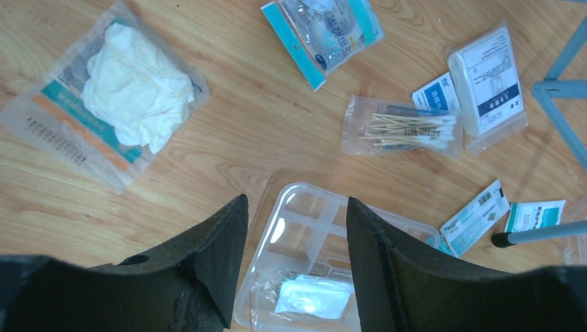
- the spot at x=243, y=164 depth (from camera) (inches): 11.0
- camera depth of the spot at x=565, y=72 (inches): 14.7
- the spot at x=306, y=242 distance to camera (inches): 12.6
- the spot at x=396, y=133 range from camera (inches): 12.4
